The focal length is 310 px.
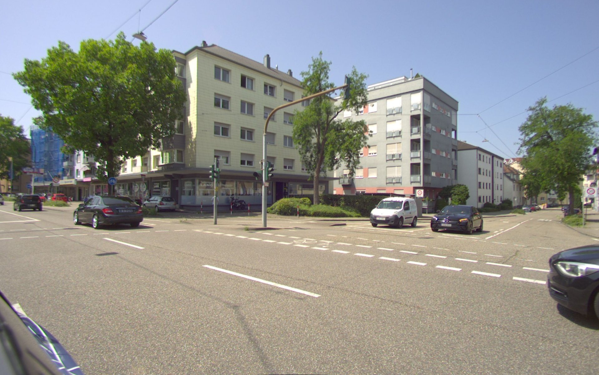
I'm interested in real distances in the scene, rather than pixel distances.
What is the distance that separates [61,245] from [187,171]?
2159 cm

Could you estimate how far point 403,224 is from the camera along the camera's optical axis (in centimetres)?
1789

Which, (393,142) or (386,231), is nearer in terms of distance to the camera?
(386,231)

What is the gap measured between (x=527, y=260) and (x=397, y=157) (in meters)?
42.5

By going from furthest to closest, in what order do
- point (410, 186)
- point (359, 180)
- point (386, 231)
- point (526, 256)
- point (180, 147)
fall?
point (359, 180) → point (410, 186) → point (180, 147) → point (386, 231) → point (526, 256)

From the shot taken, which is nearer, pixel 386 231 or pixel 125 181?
pixel 386 231

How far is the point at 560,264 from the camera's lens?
8.29m

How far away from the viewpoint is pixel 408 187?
48.6m

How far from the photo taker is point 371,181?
2093 inches

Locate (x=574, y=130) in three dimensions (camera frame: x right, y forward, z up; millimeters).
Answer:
(30292, 33673, 5909)

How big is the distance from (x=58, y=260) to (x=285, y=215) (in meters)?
19.9

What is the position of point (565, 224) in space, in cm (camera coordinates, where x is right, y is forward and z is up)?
(2933, 3377, -403)

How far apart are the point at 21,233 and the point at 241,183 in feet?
69.0

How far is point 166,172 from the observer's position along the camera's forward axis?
105 feet

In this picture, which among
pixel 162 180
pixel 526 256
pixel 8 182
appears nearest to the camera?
pixel 526 256

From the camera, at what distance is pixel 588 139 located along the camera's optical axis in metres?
31.8

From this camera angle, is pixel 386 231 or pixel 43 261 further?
pixel 386 231

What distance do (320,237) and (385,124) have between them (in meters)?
42.4

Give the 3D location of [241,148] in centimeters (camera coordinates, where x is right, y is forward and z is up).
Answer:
(-586, 3402, 402)

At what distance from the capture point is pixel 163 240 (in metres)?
11.5

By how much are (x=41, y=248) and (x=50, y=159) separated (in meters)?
72.7

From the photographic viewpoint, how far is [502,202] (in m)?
78.4

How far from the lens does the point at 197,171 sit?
99.0 feet
